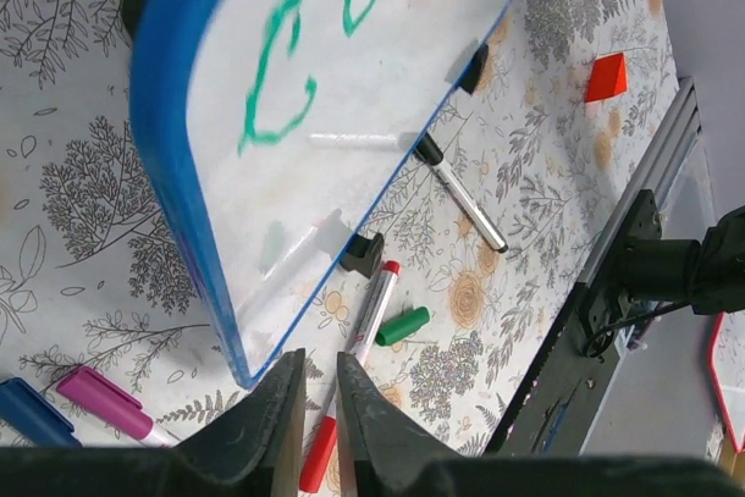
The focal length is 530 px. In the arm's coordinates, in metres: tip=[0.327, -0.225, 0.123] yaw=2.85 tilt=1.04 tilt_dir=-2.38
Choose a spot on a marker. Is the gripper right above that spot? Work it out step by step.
Marker: pixel (314, 469)
Spot straight below the gripper: (227, 348)
Gap right in the picture ≈ 0.084 m
Gap up in the picture ≈ -0.078 m
Picture right, in the arm's axes = (cos(yaw), sin(yaw)) = (cos(2.85), sin(2.85)) = (-0.958, 0.287)
Picture up, in the arm's axes = (-sin(yaw), cos(yaw)) = (-0.287, -0.958)
Move = gap right × picture right + gap up × picture up = 0.084 × (-0.958, 0.287) + (-0.078) × (-0.287, -0.958) = (-0.058, 0.099) m
Goal = tip + move = (0.327, -0.225) + (-0.058, 0.099) = (0.269, -0.126) m
Distance to move = √((-0.058)² + 0.099²) = 0.115 m
Lined up (within 0.02 m)? 0.115 ≥ 0.02, so no
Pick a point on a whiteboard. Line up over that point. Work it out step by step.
Whiteboard: pixel (290, 90)
Spot straight below the gripper: (227, 348)
Gap right in the picture ≈ -0.034 m, after correcting for the viewing angle (in raw pixels, the point is right of the landing spot)
Gap up in the picture ≈ 0.060 m
Picture right, in the arm's axes = (cos(yaw), sin(yaw)) = (cos(2.85), sin(2.85)) = (-0.958, 0.287)
Picture up, in the arm's axes = (-sin(yaw), cos(yaw)) = (-0.287, -0.958)
Move = gap right × picture right + gap up × picture up = -0.034 × (-0.958, 0.287) + 0.060 × (-0.287, -0.958) = (0.015, -0.067) m
Goal = tip + move = (0.327, -0.225) + (0.015, -0.067) = (0.342, -0.292) m
Distance to move = √(0.015² + (-0.067)²) = 0.069 m
Already lined up (within 0.02 m)? 0.069 ≥ 0.02, so no
